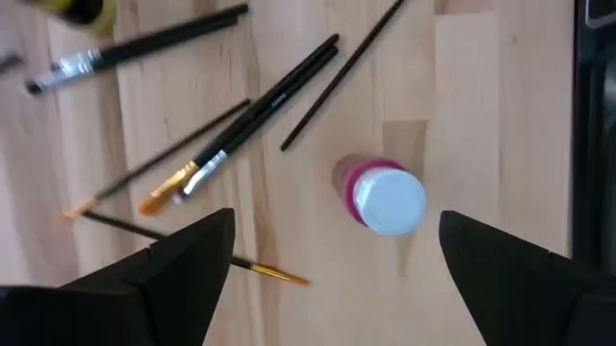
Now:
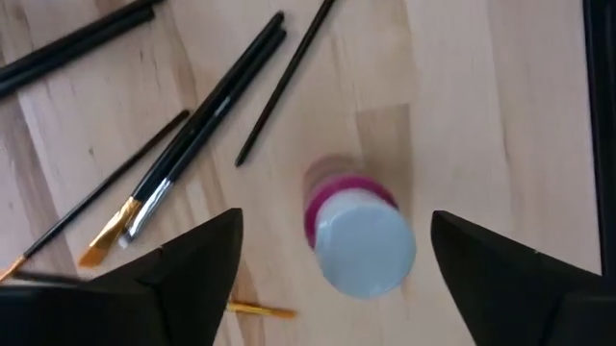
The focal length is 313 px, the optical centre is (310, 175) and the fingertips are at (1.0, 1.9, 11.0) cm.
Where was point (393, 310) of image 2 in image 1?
[392, 289]
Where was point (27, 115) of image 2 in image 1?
[121, 85]
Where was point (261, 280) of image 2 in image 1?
[284, 246]
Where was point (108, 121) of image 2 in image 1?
[184, 99]
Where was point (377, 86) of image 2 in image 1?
[403, 103]
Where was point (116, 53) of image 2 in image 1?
[202, 47]
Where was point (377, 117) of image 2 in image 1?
[400, 129]
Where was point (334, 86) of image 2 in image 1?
[369, 98]
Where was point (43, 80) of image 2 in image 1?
[140, 60]
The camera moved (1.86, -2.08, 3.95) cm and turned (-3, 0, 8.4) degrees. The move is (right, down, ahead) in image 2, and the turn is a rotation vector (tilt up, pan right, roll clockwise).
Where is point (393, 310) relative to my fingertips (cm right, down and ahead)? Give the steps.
In image 1: (392, 289)
Lens distortion: small
With the camera's turn undone = (392, 289) rotated by (3, 0, -8.4) degrees = (405, 258)
Parallax in y = 258 - 310 = -52 px
Pixels from centre = 258 - 175 = 83 px
Depth = (focal length · move down - pixels from centre · move ahead) / parallax = (313 · (-2.08) - 83 · 3.95) / (-52) = (-651.04 - 327.85) / (-52) = -978.89 / (-52) = 18.8 cm
Right of the camera = (x - centre x) · depth / focal length = (393 - 310) · 18.8 / 313 = 5.0 cm
Down from the camera = (y - centre y) · depth / focal length = (310 - 175) · 18.8 / 313 = 8.1 cm
From the fingertips = (right, down, depth) - fingertips = (5.0, 8.1, 18.8) - (1.0, 1.9, 11.0) = (4.0, 6.2, 7.8) cm
Is that point where the fingertips would close? no
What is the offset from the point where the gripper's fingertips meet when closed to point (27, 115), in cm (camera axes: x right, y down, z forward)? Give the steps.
In image 1: (121, 85)
Lens distortion: small
With the camera's turn undone = (121, 85) rotated by (3, 0, -8.4) degrees = (106, 96)
Parallax in x = 106 - 27 = 79 px
Pixels from centre = 106 - 310 = -204 px
Depth = (focal length · move right - pixels from centre · move ahead) / parallax = (313 · 1.86 - (-204) · 3.95) / 79 = (582.18 - (-805.8)) / 79 = 1387.98 / 79 = 17.6 cm
Right of the camera ≈ -16.1 cm
Down from the camera ≈ -3.4 cm
From the fingertips = (right, down, depth) - fingertips = (-16.1, -3.4, 17.6) - (1.0, 1.9, 11.0) = (-17.1, -5.3, 6.6) cm
Is that point where the fingertips would close? no
